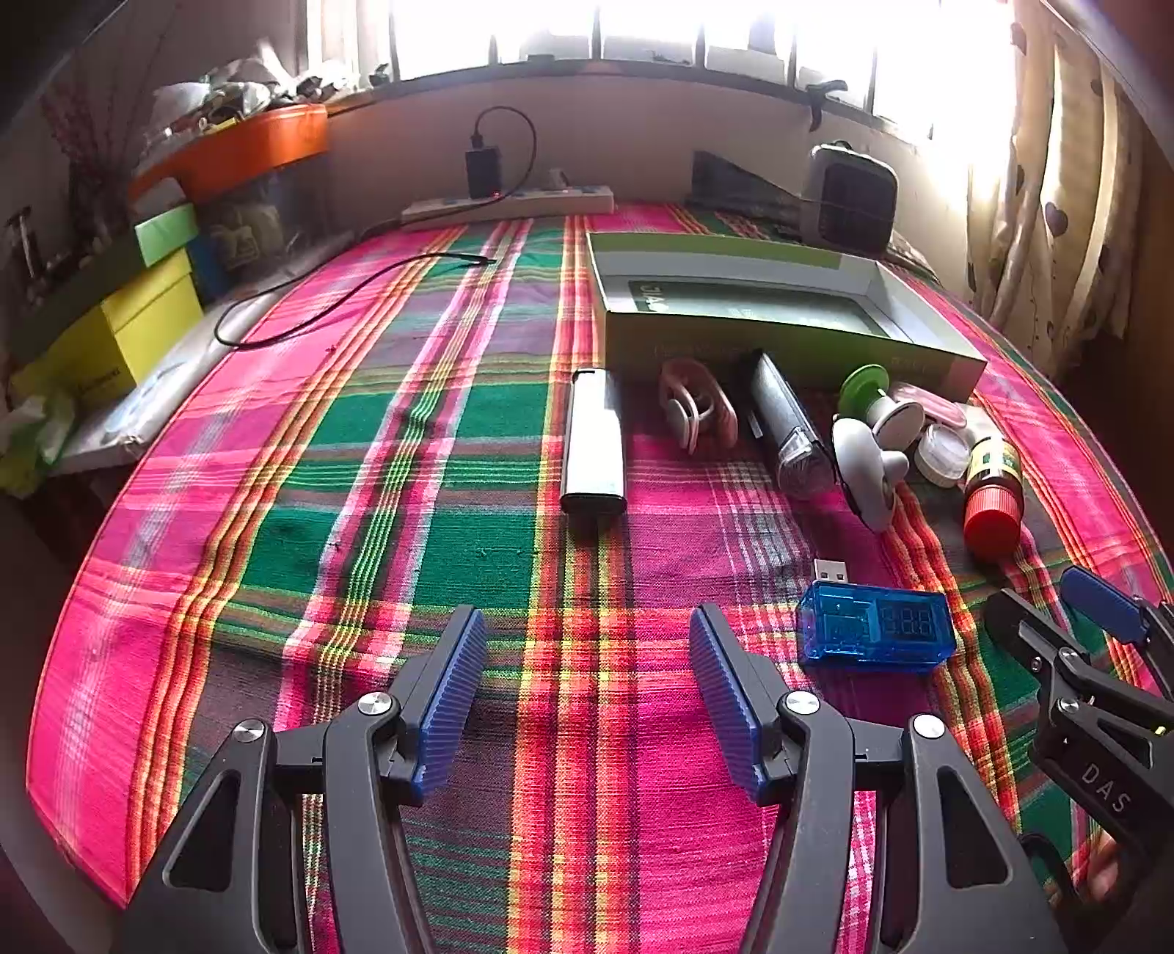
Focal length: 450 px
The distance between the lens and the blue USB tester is 0.108 m.
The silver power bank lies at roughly 0.164 m from the camera.
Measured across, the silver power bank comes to 0.021 m.
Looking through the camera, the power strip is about 0.440 m away.
